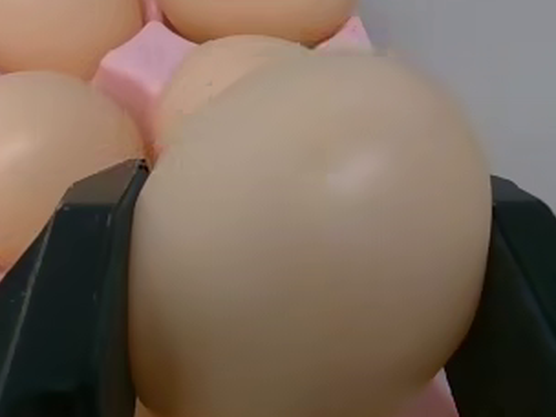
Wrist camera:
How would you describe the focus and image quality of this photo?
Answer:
The image is rather soft and slightly blurry, with little fine detail.
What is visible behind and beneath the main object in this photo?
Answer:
There is a pink tray holding more eggs, with a plain grey surface at the upper right.
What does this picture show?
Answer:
A light brown egg is held between two dark gripper jaws above a pink tray with other eggs in it.
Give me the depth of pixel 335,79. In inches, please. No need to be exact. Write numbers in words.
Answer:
Three inches
